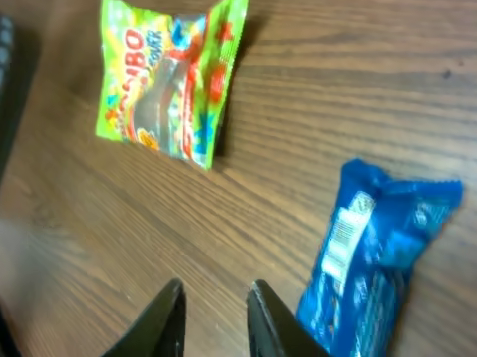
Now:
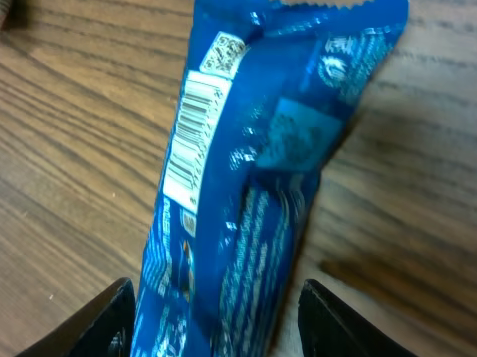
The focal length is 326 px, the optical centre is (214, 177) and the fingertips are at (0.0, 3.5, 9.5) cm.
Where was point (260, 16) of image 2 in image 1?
[379, 181]
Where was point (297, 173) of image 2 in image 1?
[400, 268]
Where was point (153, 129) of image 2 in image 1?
[304, 227]
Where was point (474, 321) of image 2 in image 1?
out of view
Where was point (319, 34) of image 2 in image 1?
[413, 198]
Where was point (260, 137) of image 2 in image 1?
[382, 249]
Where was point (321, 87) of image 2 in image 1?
[414, 228]
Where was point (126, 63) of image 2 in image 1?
[289, 187]
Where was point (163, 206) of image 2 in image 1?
[320, 277]
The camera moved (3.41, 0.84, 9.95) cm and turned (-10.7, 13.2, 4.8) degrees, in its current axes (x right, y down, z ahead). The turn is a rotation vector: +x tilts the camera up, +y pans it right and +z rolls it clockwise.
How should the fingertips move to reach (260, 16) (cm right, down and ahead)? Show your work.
In image 1: (379, 181)
Lens distortion: small
Without the rotation = (379, 181) rotated by (10.7, -13.2, -4.8) degrees = (292, 112)
Parallax in y = 112 − 16 = 96 px
Pixels from centre = 112 − 177 = -65 px
Depth = (focal length × move down − pixels from centre × move ahead) / parallax = (326 × 0.84 − (-65) × 9.95) / 96 = (273.84 − (-646.75)) / 96 = 920.59 / 96 = 9.6 cm
Right of the camera = (x − centre x) × depth / focal length = (260 − 214) × 9.6 / 326 = 1.4 cm
Down from the camera = (y − centre y) × depth / focal length = (16 − 177) × 9.6 / 326 = -4.7 cm
Offset = (right, down, depth) − fingertips = (1.4, -4.7, 9.6) − (0.0, 3.5, 9.5) = (1.4, -8.2, 0.1) cm
Between the fingers? no
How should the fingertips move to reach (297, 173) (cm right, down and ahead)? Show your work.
In image 1: (400, 268)
Lens distortion: small, but the point shifts too little to triangulate reliably
Depth ≈ 9.2 cm
Right of the camera = (x − centre x) × depth / focal length = (297 − 214) × 9.2 / 326 = 2.3 cm
Down from the camera = (y − centre y) × depth / focal length = (173 − 177) × 9.2 / 326 = -0.1 cm
Offset = (right, down, depth) − fingertips = (2.3, -0.1, 9.2) − (0.0, 3.5, 9.5) = (2.3, -3.6, -0.3) cm
Between the fingers? no
